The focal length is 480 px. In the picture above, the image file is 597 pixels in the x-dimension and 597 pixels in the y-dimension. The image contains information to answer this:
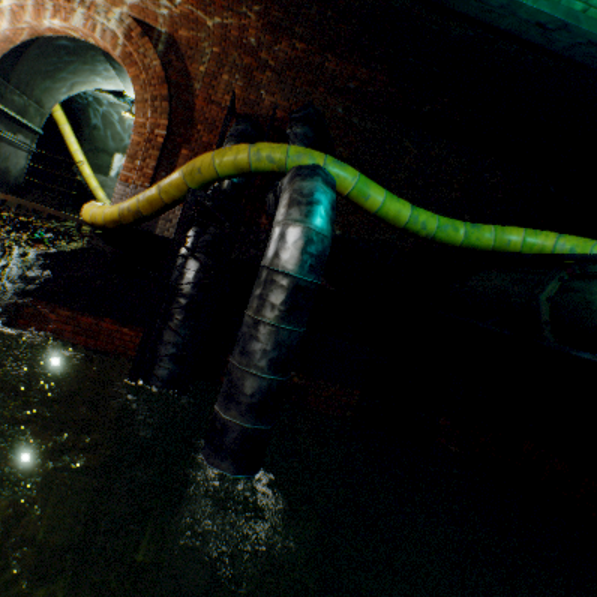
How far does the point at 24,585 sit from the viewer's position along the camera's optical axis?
7.00m

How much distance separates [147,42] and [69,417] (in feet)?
22.6

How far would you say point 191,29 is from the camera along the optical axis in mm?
8687

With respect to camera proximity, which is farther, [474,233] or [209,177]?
[474,233]

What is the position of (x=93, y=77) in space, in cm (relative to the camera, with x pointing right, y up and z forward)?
(-593, 643, 1343)

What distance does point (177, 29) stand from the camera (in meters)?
8.78

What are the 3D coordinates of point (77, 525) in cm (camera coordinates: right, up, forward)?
(-343, -348, 754)

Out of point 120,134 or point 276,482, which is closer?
point 276,482

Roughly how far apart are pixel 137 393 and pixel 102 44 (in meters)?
7.04

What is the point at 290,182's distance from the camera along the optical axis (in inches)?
198

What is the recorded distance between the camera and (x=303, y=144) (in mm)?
8407

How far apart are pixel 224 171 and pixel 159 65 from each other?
4119mm

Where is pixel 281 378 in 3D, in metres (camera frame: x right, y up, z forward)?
(-0.17, -0.76, 4.69)

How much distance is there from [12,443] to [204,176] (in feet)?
16.3

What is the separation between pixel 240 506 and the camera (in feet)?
15.7

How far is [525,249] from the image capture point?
22.7ft

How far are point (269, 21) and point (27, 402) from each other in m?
7.25

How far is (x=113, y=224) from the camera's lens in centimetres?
750

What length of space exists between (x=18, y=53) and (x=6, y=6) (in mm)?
2387

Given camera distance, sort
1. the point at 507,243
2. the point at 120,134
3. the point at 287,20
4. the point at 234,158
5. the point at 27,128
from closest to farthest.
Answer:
the point at 234,158 < the point at 507,243 < the point at 287,20 < the point at 27,128 < the point at 120,134

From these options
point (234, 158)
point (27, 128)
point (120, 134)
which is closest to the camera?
point (234, 158)

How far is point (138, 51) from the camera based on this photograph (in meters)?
8.86

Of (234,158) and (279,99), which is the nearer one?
(234,158)
